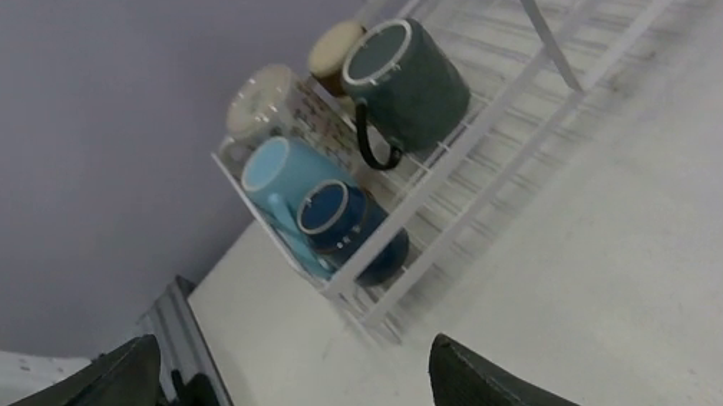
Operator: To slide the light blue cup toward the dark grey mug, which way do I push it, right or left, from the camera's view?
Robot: Right.
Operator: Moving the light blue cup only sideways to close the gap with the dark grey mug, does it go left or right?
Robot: Right.
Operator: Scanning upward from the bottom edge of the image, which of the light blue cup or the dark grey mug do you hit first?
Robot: The light blue cup.
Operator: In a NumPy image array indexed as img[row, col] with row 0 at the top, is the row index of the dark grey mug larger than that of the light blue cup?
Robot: No.
